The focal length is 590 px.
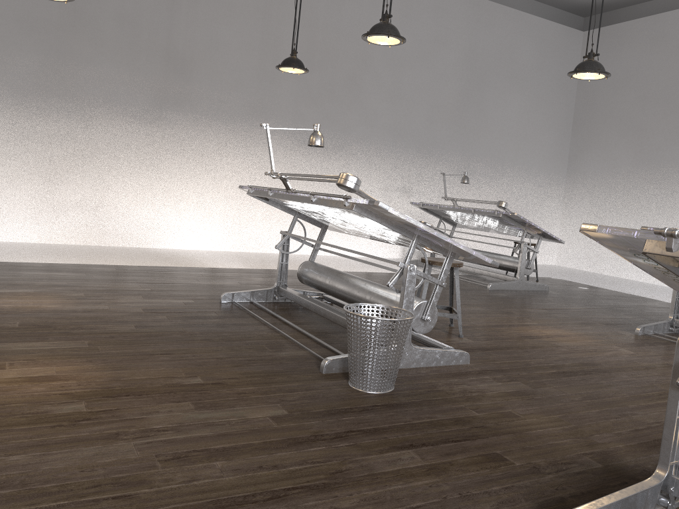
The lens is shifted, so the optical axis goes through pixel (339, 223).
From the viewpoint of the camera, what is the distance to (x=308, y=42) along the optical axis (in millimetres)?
8247

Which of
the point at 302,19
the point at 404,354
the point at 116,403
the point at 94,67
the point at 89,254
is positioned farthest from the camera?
the point at 302,19

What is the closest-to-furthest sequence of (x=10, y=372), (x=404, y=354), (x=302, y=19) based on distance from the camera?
1. (x=10, y=372)
2. (x=404, y=354)
3. (x=302, y=19)

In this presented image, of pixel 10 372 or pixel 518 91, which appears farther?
pixel 518 91

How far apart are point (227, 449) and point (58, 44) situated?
244 inches

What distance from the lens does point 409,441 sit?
227 cm

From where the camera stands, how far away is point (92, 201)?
23.3ft

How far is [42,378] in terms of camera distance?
2543 mm

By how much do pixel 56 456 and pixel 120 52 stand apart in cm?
616

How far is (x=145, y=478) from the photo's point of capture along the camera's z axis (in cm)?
180

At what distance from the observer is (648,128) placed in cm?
961

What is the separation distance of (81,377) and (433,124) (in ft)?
25.1

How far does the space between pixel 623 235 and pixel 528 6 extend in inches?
409

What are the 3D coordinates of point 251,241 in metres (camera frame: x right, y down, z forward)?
(-1.21, 0.25, 8.12)

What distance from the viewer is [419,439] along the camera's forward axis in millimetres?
2305

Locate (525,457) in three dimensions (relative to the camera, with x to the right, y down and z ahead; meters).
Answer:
(0.71, 0.89, 2.23)

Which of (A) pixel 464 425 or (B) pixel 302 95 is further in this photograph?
(B) pixel 302 95

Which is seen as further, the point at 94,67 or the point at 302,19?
the point at 302,19

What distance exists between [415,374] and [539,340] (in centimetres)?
159

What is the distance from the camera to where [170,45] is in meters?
7.36

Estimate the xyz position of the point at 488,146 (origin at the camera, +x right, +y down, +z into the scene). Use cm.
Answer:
(254, -132, 1000)

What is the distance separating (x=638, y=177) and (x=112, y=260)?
27.0 feet

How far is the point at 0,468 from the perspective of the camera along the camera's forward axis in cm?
177
